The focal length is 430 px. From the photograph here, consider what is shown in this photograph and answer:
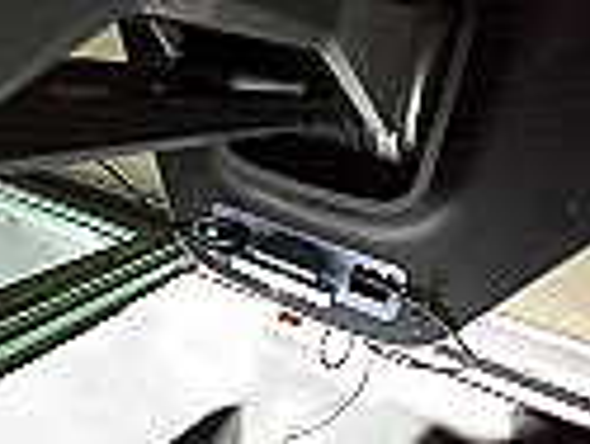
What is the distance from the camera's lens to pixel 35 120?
113 millimetres

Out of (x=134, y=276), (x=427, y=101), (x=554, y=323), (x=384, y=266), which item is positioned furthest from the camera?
(x=134, y=276)

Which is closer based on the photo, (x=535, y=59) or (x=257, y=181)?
(x=535, y=59)

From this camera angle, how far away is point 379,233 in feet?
1.276

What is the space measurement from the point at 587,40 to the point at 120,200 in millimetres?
1022

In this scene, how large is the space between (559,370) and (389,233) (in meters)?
0.397

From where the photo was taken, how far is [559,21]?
0.964 feet

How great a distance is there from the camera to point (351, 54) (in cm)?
21.9

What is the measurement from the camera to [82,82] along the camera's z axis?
0.186 metres

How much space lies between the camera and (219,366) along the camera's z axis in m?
0.948

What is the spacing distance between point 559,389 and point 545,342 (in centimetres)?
6.9

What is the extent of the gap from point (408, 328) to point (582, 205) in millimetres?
189

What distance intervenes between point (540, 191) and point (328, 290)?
0.684 ft

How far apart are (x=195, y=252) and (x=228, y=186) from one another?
11.9 cm

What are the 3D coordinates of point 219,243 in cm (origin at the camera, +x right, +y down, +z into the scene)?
(-8.3, 2.4, 47.7)

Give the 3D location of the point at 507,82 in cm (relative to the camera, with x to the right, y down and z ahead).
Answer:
(16.0, -10.5, 31.4)

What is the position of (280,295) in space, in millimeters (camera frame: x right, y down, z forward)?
(-16, 85, 494)

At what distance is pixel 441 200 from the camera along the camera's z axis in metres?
0.353

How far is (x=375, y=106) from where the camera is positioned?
0.255 meters

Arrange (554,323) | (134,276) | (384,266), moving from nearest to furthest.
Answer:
(384,266) → (554,323) → (134,276)

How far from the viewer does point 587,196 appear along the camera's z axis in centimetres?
30.5

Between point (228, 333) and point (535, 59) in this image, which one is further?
point (228, 333)
